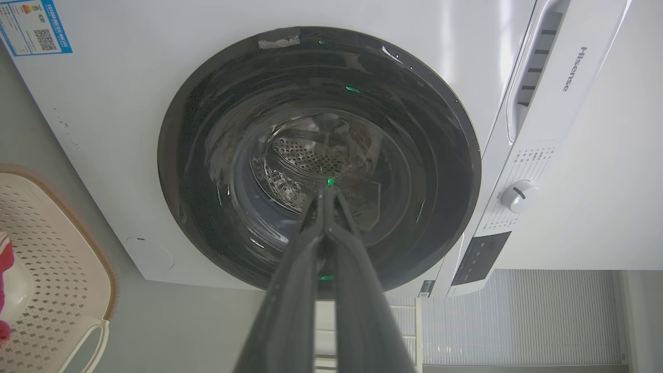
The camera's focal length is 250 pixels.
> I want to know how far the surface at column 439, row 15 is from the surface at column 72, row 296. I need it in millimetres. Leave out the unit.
693
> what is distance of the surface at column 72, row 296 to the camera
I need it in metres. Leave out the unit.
0.400
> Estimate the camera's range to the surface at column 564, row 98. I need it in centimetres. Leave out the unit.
35.8
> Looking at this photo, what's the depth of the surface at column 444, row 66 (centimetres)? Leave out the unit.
32.7
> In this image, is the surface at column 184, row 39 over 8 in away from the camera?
yes
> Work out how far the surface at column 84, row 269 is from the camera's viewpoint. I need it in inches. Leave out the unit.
15.2
